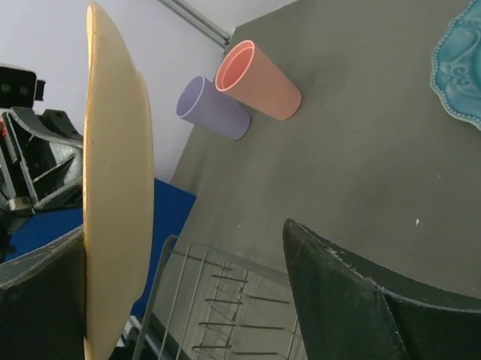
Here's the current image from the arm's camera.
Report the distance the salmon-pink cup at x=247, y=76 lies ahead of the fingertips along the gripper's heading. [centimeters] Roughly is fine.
Still 35 cm.
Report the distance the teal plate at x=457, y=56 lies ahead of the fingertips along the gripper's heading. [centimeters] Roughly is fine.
Still 26 cm.
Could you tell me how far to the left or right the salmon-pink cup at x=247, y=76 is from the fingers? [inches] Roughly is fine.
It's 3 in to the right.
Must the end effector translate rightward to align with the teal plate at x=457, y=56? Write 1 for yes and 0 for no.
1
